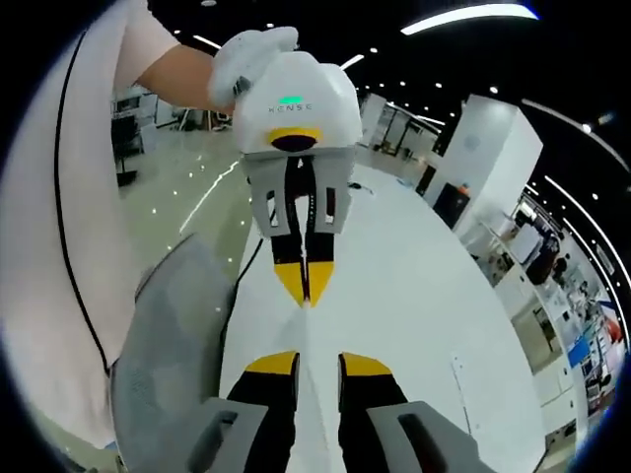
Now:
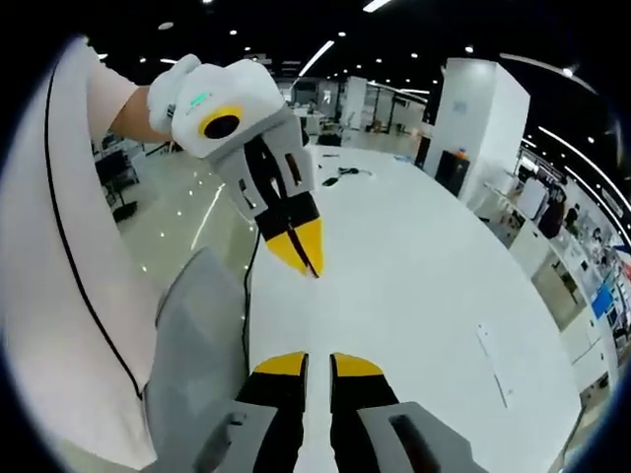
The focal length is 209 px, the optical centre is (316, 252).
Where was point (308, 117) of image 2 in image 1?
hidden
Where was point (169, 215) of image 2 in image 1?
[165, 192]
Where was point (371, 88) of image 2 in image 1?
[388, 108]
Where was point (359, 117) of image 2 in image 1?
[370, 135]
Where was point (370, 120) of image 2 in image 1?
[380, 140]
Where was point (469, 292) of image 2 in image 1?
[450, 324]
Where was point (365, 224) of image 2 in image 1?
[359, 240]
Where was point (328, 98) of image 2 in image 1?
hidden
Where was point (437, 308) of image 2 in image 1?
[416, 335]
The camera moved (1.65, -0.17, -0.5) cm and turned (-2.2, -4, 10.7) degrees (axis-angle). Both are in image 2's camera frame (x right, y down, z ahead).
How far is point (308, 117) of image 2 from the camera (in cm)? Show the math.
Same point in image 1: hidden, so can't triangulate
Depth ≈ 442.1 cm
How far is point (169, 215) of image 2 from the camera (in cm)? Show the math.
Same point in image 1: (165, 192)
Lens distortion: too large to triangulate
Depth ≈ 252.6 cm
